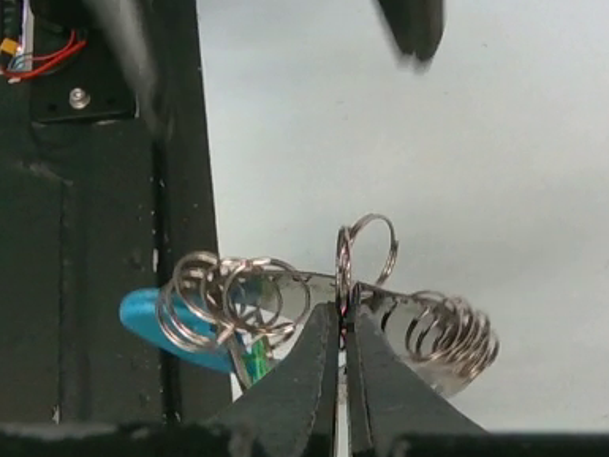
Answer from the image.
<question>camera to the spot at <431, 143> distance pls</question>
<answer>The spot at <431, 143> appears at a camera distance of 43.6cm.</answer>
<question>I'd like the distance from the camera to the spot at <307, 135>.</question>
<answer>The range from the camera to the spot at <307, 135> is 44.0cm.</answer>
<question>How far is the spot at <116, 108> from me, looking through this camera?</question>
<answer>Seen from the camera, the spot at <116, 108> lies at a depth of 44.2cm.</answer>
<question>Tell me the distance between the camera and the spot at <413, 173>.</question>
<answer>The camera sees the spot at <413, 173> at a depth of 42.7cm.</answer>
<question>Please determine how far apart the spot at <431, 143> and the spot at <198, 54> are.</question>
<answer>The segment joining the spot at <431, 143> and the spot at <198, 54> has a length of 18.5cm.</answer>
<question>Could you tell me how far apart the spot at <116, 108> and the spot at <514, 174> really are?</question>
<answer>The real-world distance between the spot at <116, 108> and the spot at <514, 174> is approximately 28.2cm.</answer>
<question>Straight-line distance, the spot at <513, 130> to the spot at <413, 173>?</question>
<answer>In the real scene, the spot at <513, 130> and the spot at <413, 173> are separated by 8.2cm, point to point.</answer>
<question>What's the z-distance of the spot at <513, 130> from the camera?</question>
<answer>The estimated depth of the spot at <513, 130> from the camera is 43.8cm.</answer>
